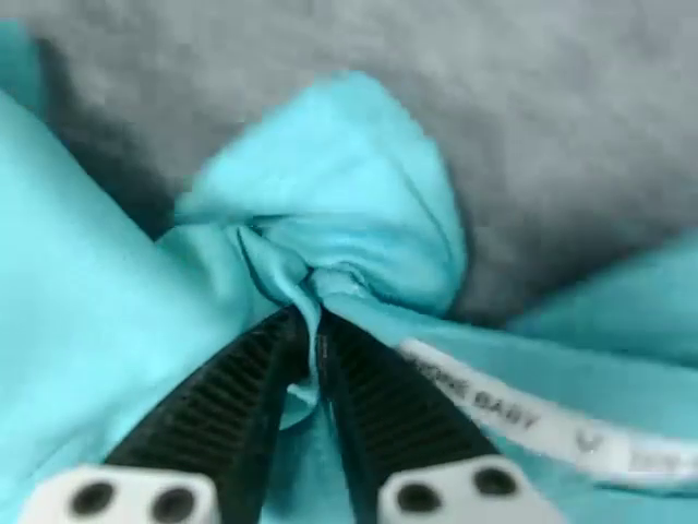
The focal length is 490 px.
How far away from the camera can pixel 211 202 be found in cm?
12.4

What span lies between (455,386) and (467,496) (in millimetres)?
45

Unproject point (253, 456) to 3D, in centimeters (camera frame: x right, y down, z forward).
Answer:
(-1.6, 3.7, 9.2)

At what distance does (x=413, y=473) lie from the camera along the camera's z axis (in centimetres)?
7.8

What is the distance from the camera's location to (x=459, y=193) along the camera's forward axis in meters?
0.12

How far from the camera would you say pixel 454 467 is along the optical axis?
0.08m

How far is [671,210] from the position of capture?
11.0 centimetres

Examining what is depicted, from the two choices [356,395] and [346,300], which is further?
[346,300]

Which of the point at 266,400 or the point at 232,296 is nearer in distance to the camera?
the point at 266,400

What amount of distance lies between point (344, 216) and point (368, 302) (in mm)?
22

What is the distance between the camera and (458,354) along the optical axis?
119mm

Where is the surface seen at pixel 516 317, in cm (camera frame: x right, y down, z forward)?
(4.6, 1.6, 13.2)

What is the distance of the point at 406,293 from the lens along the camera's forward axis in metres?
0.12

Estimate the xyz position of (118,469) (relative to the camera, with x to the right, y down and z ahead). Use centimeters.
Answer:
(-3.6, 3.5, 8.0)

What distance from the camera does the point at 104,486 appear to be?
75 mm

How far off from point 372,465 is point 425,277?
5.0 cm

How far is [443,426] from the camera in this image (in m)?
0.09

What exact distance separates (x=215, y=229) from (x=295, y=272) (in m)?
0.02

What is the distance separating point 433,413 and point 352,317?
3.5 centimetres

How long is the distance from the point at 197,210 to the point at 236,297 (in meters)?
0.02
